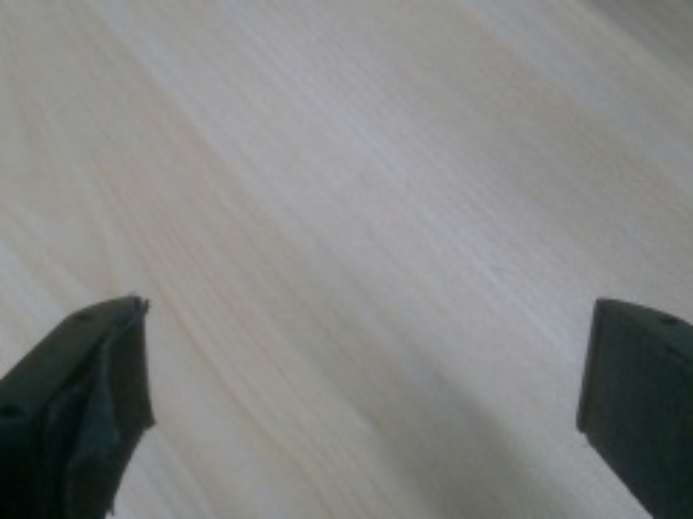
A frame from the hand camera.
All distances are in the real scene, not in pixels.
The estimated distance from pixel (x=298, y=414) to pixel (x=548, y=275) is 7.1 cm.
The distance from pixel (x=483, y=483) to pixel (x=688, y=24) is 13.4 cm.
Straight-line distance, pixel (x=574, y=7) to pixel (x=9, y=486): 18.1 cm.
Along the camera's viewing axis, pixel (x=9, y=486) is 6.1 cm out.
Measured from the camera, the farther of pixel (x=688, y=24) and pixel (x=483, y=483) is pixel (x=688, y=24).
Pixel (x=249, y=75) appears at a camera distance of 18.4 cm.
